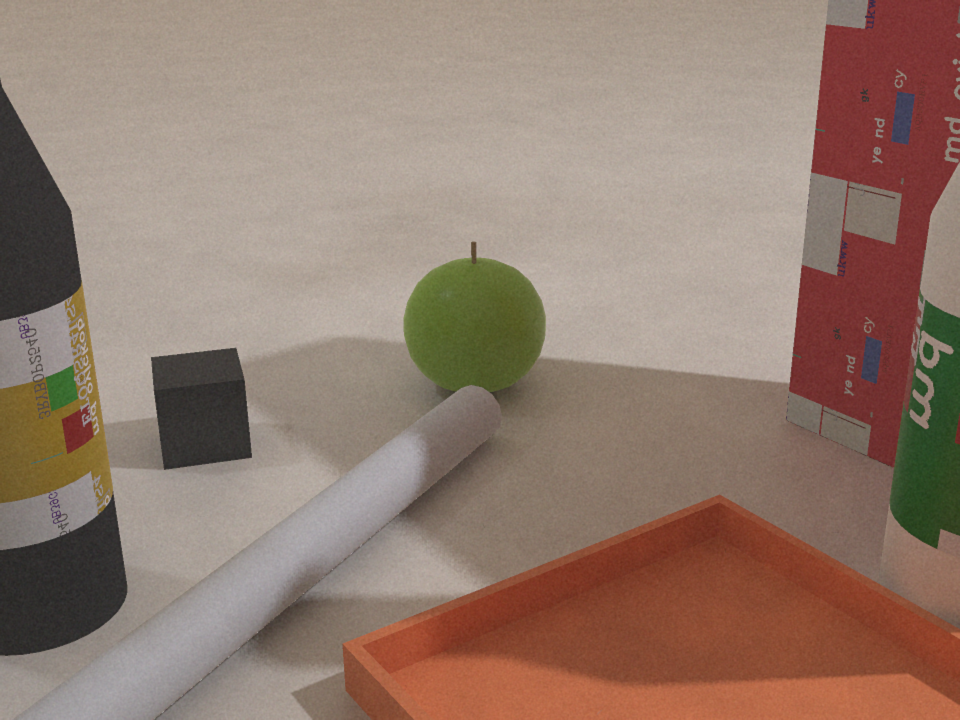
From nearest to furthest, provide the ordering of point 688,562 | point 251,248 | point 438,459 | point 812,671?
point 812,671 → point 688,562 → point 438,459 → point 251,248

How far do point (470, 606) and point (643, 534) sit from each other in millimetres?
74

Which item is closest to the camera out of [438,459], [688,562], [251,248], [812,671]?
[812,671]

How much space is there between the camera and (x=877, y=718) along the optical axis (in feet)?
1.133

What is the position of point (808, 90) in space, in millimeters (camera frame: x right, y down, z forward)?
(370, -303, 1318)

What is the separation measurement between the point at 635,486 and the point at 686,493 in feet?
0.069

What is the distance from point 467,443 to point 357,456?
0.173 ft

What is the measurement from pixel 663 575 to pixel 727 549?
0.031 metres

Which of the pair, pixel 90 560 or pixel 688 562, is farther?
pixel 688 562

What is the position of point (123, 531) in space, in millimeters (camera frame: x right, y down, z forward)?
(-138, 66, 453)

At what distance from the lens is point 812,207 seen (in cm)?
49.5

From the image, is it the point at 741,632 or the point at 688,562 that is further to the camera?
the point at 688,562

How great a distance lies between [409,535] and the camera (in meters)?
0.448

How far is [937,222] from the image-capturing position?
342 millimetres

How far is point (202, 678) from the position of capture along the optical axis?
36.3cm

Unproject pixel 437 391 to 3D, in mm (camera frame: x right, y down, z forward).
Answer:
(-21, 15, 571)

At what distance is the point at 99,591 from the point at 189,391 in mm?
117

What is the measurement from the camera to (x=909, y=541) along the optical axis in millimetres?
371

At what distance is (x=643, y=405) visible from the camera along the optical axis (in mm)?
554

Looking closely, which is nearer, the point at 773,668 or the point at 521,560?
the point at 773,668

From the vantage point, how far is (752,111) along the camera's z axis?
121.0 cm

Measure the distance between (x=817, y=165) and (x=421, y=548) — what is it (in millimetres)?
228

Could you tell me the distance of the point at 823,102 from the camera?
1.569 feet
